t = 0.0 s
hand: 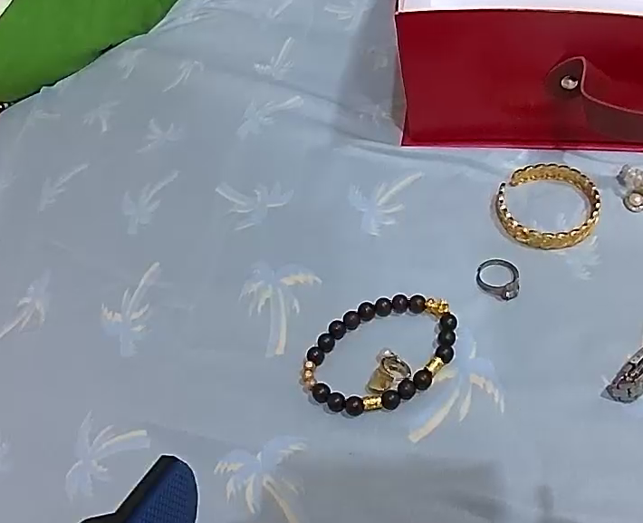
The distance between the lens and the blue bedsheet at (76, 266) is 33.6 cm.
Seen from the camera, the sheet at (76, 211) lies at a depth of 37.6 cm.
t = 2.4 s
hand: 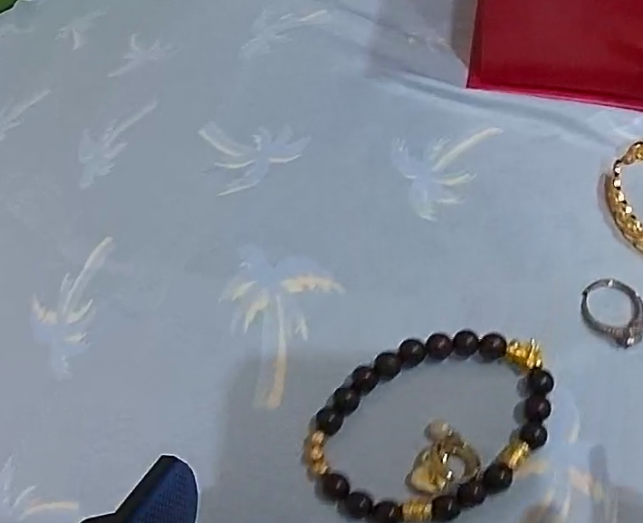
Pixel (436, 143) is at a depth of 21.3 cm.
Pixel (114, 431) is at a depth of 17.1 cm.
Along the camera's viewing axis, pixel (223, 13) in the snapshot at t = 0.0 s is 53.2 cm out.
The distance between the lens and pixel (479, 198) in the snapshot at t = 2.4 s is 19.4 cm.
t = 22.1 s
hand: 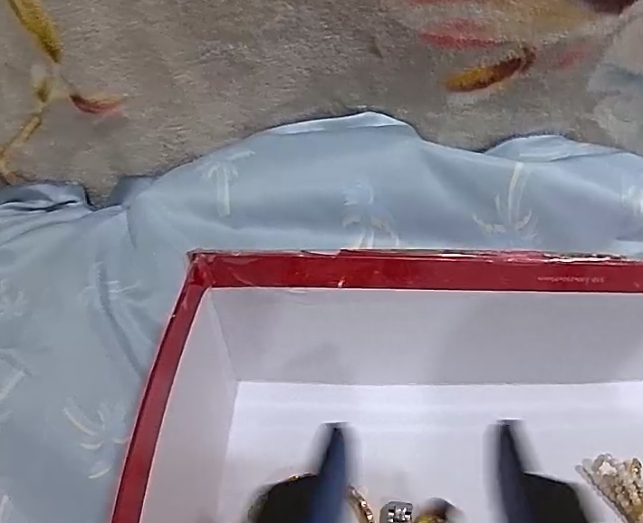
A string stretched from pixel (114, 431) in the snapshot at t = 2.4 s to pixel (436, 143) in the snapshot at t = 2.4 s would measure 15.9 cm.
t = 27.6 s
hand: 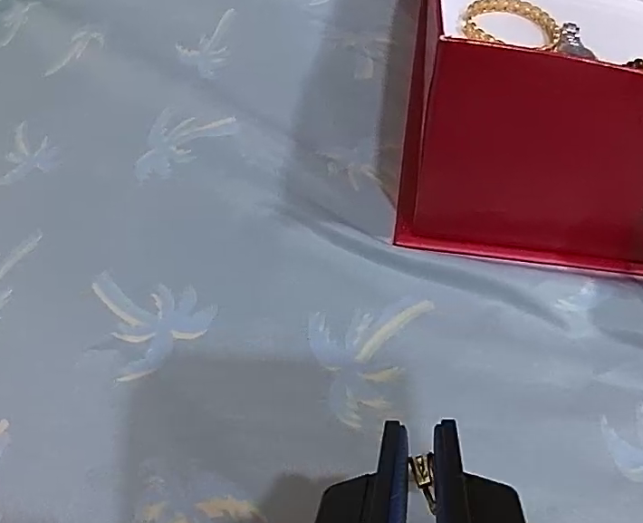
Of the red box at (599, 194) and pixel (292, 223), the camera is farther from pixel (292, 223).
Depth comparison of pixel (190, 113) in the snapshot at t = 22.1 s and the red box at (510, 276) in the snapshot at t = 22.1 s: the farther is pixel (190, 113) in the snapshot at t = 22.1 s.
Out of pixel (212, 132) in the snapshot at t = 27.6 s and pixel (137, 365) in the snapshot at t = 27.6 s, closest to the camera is pixel (137, 365) in the snapshot at t = 27.6 s.
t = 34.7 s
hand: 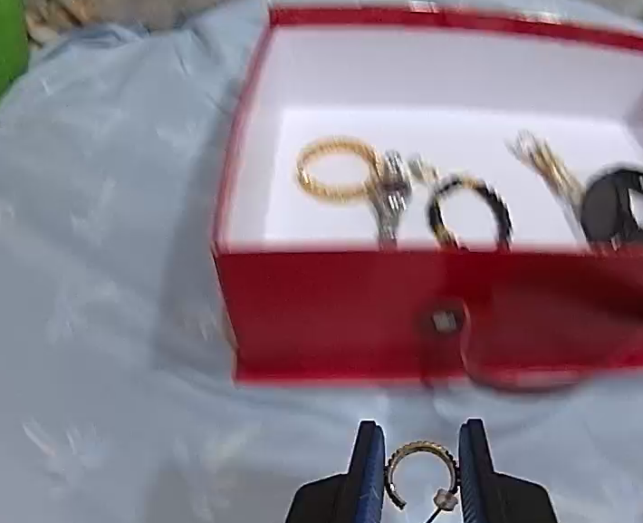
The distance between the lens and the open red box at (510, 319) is 23.9 cm.
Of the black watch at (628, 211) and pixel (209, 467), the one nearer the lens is pixel (209, 467).
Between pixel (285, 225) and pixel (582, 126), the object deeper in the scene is pixel (582, 126).
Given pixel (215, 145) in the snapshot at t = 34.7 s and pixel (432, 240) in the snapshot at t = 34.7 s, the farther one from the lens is pixel (215, 145) in the snapshot at t = 34.7 s.
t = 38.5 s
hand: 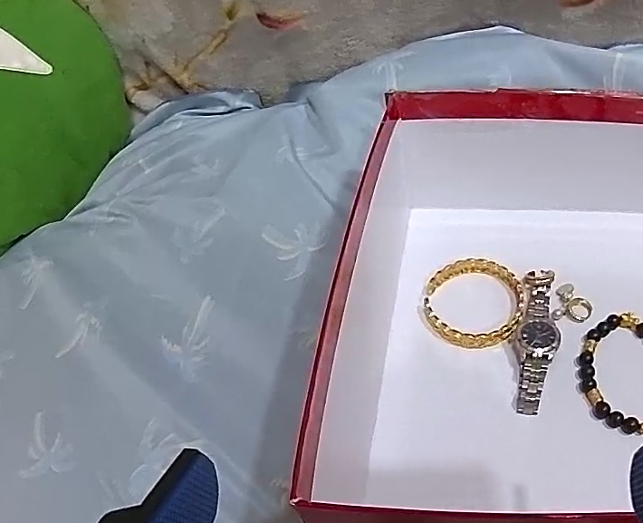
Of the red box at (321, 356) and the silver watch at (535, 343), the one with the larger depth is the silver watch.
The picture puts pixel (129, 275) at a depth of 38.8 cm.
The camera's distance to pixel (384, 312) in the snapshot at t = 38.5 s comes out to 29.5 cm.
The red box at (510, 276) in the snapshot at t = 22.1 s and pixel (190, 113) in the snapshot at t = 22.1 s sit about 24.1 cm from each other.
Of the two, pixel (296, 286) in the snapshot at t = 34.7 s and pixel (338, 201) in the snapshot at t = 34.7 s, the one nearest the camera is pixel (296, 286) in the snapshot at t = 34.7 s.
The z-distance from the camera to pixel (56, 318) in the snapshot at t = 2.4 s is 20.3 cm.
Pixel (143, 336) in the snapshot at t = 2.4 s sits 18.9 cm from the camera.
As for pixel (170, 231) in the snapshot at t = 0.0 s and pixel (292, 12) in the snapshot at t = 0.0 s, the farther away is pixel (292, 12) in the snapshot at t = 0.0 s.
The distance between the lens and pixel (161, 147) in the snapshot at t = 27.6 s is 24.9 cm.
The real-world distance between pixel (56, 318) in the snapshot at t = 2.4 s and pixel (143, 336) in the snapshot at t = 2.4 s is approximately 4.5 cm.
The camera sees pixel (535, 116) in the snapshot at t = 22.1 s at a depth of 33.8 cm.
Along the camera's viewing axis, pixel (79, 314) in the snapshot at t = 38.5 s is 37.1 cm out.
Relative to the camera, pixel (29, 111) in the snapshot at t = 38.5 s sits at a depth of 45.5 cm.
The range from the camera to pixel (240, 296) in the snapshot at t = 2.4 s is 19.0 cm.
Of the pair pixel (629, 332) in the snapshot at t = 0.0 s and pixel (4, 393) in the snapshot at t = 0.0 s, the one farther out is pixel (4, 393) in the snapshot at t = 0.0 s.
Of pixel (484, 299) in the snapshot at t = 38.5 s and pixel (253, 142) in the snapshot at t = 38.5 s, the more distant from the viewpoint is pixel (253, 142) in the snapshot at t = 38.5 s.
